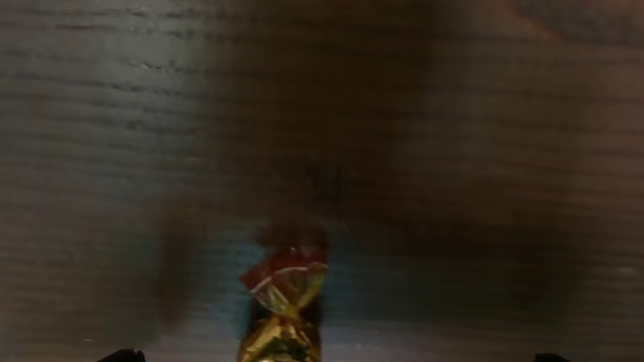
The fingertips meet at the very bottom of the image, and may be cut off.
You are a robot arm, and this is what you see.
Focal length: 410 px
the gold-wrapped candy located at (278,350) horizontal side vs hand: left
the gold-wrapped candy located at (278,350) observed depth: 9.8 centimetres
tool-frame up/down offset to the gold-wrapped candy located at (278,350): 0.2 centimetres up
